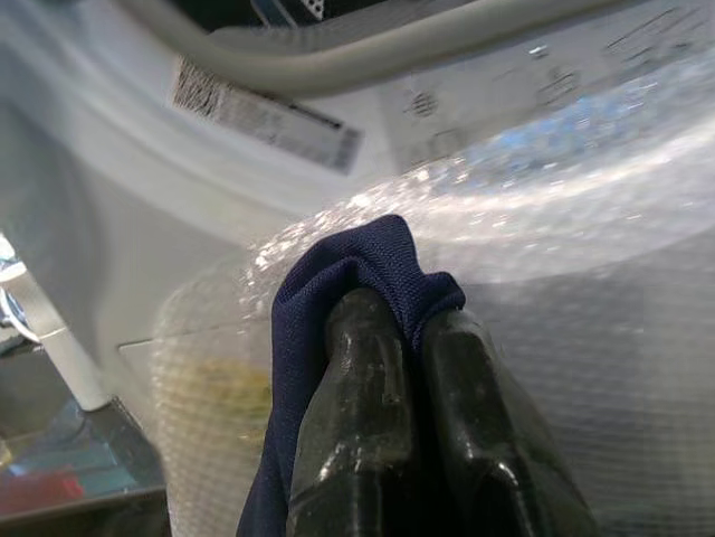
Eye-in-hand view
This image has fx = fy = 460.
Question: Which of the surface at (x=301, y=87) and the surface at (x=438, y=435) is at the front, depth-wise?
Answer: The surface at (x=438, y=435).

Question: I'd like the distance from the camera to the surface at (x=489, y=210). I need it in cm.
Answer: Approx. 19.6 cm.

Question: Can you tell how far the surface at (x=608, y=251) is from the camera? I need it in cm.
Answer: Approx. 19.2 cm.

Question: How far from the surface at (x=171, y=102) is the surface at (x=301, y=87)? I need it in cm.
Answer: Approx. 5.7 cm.

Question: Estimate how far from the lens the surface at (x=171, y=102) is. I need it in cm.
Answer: Approx. 19.7 cm.

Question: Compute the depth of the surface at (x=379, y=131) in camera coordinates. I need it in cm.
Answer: Approx. 20.8 cm.

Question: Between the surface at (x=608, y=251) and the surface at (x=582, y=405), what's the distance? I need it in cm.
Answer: Approx. 8.3 cm.

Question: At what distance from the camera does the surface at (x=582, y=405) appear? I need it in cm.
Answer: Approx. 22.5 cm.

